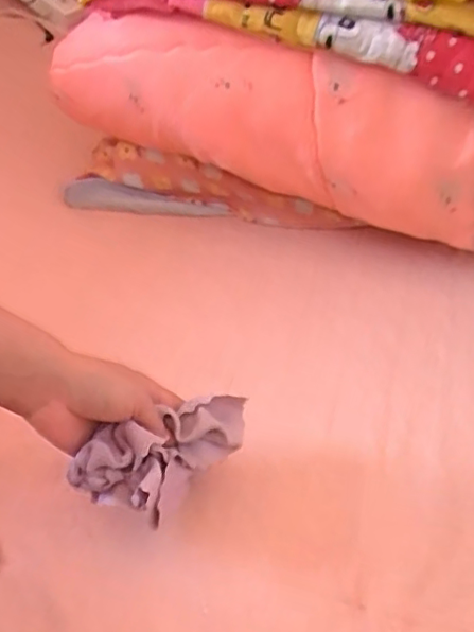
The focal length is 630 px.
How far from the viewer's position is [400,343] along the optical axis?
2.067 ft

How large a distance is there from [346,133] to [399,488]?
0.33 meters

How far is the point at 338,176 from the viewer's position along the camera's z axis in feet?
2.05

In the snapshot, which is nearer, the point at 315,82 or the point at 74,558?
the point at 74,558

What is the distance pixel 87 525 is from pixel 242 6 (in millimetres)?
456

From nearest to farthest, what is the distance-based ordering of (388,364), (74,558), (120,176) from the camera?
(74,558)
(388,364)
(120,176)

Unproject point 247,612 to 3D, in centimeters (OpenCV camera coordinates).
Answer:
(0.8, 22.0, 46.6)

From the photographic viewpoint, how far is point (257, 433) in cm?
57.9

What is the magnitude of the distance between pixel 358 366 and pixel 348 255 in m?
0.16

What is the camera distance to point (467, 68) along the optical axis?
549 millimetres

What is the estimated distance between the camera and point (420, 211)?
2.071 ft

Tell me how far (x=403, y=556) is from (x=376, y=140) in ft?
1.20

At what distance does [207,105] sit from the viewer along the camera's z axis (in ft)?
2.04

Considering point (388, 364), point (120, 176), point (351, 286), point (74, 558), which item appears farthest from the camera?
point (120, 176)

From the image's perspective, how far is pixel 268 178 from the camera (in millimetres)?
662

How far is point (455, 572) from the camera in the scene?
0.48m

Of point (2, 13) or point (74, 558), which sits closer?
point (74, 558)

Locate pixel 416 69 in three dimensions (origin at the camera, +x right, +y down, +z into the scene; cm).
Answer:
(15.7, -21.6, 55.9)

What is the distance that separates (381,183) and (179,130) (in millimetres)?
209

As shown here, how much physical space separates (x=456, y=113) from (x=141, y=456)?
40.4 cm

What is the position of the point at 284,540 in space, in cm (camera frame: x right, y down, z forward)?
(3.8, 18.0, 50.5)

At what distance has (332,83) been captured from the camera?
57.5 cm

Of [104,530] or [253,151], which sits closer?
[104,530]
